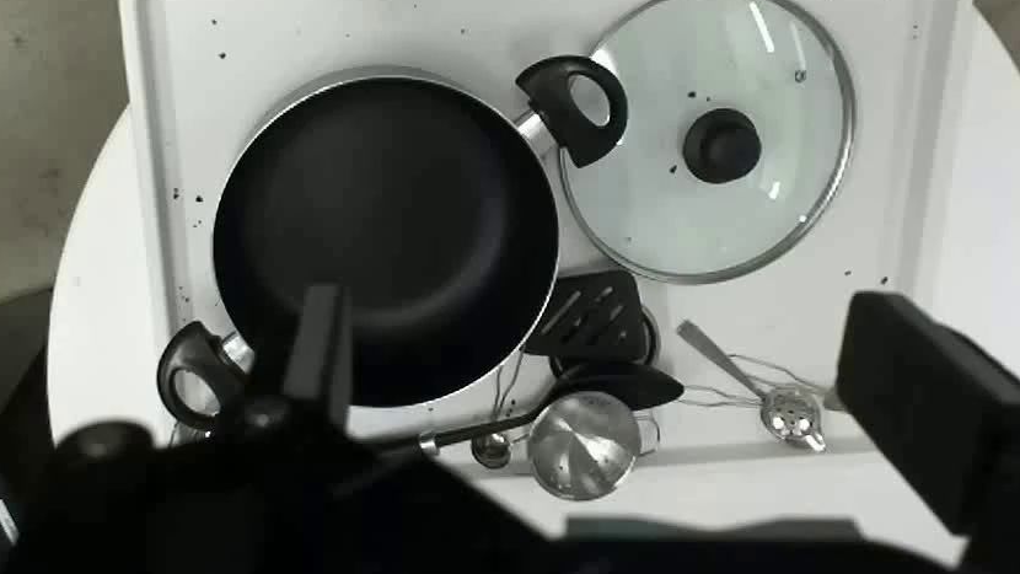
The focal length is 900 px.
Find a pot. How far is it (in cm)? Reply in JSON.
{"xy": [386, 200], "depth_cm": 73.4}
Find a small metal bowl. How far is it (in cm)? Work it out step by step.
Location: (583, 443)
Opposite edges: (542, 486), (624, 404)
Size in the image = sqrt((624 - 542)^2 + (486 - 404)^2) = 116 px
Actual size: about 10.0 cm
Distance = focal length * actual size / size in the image = 900 * 10.0 / 116 = 77.6 cm
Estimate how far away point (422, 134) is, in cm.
72.0
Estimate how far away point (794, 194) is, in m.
0.76
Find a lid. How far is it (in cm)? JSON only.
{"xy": [702, 197], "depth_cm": 75.4}
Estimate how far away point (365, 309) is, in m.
0.76
